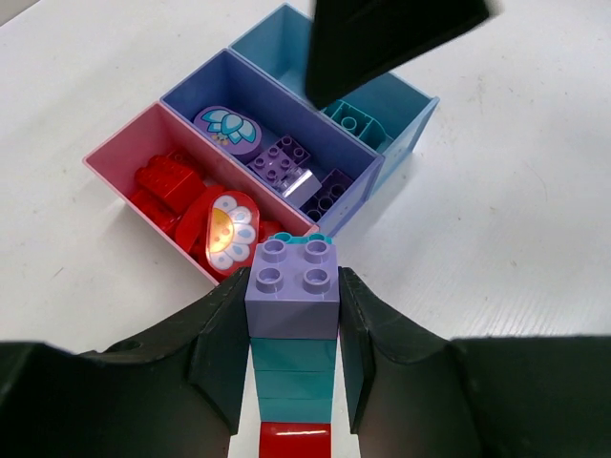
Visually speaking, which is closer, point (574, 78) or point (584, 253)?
point (584, 253)

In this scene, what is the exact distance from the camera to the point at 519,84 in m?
0.40

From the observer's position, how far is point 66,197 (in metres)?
0.34

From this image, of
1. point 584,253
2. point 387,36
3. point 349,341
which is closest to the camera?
point 349,341

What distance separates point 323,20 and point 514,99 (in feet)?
1.10

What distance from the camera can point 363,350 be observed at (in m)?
0.08

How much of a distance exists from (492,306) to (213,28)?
40.7cm

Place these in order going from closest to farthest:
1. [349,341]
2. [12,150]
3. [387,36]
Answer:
1. [349,341]
2. [387,36]
3. [12,150]

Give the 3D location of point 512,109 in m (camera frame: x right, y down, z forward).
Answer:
(0.213, -0.131, 0.387)

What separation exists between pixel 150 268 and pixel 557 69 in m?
0.47

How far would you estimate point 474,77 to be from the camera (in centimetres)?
40.1

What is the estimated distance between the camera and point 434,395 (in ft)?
0.14

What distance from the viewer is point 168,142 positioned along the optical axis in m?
0.33

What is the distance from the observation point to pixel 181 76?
39.1 centimetres

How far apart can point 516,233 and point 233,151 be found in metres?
0.26

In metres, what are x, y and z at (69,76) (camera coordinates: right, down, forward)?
(-0.251, -0.165, 0.387)

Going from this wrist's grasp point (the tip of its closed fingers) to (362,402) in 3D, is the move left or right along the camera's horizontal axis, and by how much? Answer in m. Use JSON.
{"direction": "right", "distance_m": 0.018}

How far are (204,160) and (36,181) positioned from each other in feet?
0.55

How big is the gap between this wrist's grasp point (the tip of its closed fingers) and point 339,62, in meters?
0.09

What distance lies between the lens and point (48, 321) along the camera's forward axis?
0.30 m

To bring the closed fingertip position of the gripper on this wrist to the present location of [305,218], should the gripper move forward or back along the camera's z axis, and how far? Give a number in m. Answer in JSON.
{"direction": "forward", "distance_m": 0.110}

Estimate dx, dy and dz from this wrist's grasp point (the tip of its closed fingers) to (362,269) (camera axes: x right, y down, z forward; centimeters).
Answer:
(5.2, 1.4, 17.2)

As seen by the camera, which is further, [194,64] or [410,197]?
[194,64]

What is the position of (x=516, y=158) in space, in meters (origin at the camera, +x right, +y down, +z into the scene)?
(0.205, -0.074, 0.365)

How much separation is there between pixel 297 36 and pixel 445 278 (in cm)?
26.1

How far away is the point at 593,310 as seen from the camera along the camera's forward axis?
0.31 meters

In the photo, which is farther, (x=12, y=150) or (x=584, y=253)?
(x=12, y=150)
